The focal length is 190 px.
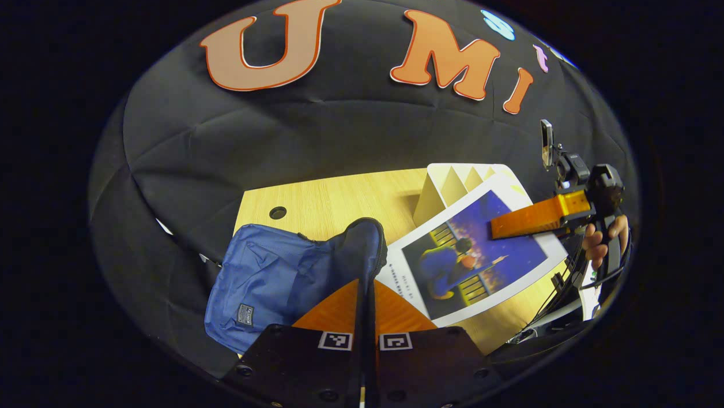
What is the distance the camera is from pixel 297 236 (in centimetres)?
37.2

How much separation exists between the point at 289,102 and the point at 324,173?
32.0 centimetres

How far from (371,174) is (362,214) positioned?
0.227 metres

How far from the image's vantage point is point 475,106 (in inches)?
18.53

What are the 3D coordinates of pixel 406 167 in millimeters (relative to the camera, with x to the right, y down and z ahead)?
(180, -169, 712)

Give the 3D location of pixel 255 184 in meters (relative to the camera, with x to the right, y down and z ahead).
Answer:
(-0.389, -0.084, 0.591)

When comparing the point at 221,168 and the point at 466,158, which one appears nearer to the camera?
the point at 221,168

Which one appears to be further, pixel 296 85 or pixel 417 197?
pixel 417 197

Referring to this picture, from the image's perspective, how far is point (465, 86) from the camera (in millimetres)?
399

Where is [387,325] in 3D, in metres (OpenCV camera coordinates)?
(0.013, 0.074, 0.078)

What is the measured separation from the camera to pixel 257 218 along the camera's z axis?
52.7cm

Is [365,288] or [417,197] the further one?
[417,197]

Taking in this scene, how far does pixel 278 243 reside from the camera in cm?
34.5

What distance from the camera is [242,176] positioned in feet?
1.762

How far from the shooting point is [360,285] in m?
0.126

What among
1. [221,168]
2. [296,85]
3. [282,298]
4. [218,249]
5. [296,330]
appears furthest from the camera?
[218,249]

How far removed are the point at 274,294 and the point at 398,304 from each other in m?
0.272

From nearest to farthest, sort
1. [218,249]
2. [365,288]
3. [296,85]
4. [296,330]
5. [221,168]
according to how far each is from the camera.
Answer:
[296,330], [365,288], [296,85], [221,168], [218,249]

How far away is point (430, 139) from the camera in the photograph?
597 millimetres

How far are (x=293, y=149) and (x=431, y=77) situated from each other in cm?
48.0

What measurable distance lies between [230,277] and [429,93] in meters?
0.715

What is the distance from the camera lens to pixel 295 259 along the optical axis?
13.25 inches

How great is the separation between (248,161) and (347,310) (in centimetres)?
58.2
